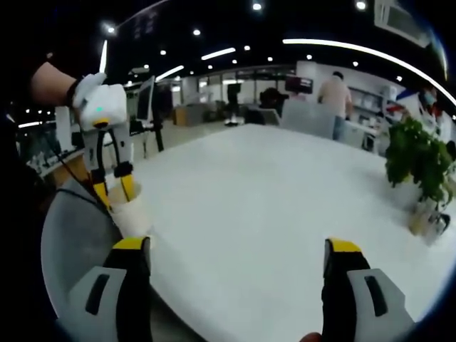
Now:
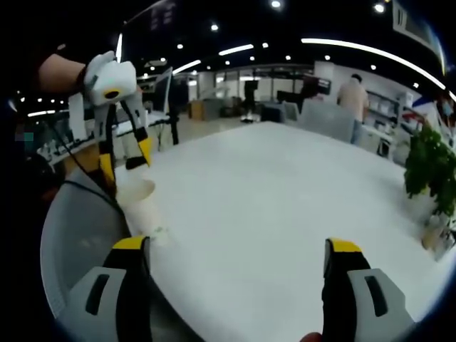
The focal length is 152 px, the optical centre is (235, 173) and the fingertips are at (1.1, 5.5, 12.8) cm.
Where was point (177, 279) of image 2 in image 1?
[171, 279]
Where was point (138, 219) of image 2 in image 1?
[129, 221]
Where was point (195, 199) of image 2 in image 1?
[182, 202]
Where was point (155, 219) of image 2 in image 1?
[144, 221]
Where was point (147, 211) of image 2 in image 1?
[136, 213]
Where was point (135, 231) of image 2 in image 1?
[127, 236]
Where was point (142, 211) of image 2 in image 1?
[132, 213]
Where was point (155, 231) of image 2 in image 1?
[148, 234]
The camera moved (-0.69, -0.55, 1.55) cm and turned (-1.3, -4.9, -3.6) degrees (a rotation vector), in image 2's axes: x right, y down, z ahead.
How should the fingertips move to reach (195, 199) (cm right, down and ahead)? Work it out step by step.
Match in image 1: (182, 202)
Lens distortion: small
Without the rotation = (182, 202) rotated by (1.3, 4.9, 3.6) degrees = (195, 195)
Parallax in y = 195 - 199 = -4 px, too small to triangulate
Estimated depth ≈ 36.1 cm
Right of the camera ≈ -9.8 cm
Down from the camera ≈ 6.6 cm
Offset = (right, down, depth) - fingertips = (-9.8, 6.6, 36.1) - (1.1, 5.5, 12.8) = (-10.9, 1.1, 23.3) cm
Between the fingers? no
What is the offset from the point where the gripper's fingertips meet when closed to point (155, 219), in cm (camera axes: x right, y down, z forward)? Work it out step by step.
Match in image 1: (144, 221)
Lens distortion: too large to triangulate
Estimated depth ≈ 21.2 cm
Right of the camera ≈ -13.0 cm
Down from the camera ≈ 7.4 cm
Offset = (right, down, depth) - fingertips = (-13.0, 7.4, 21.2) - (1.1, 5.5, 12.8) = (-14.1, 1.9, 8.4) cm
Between the fingers? no
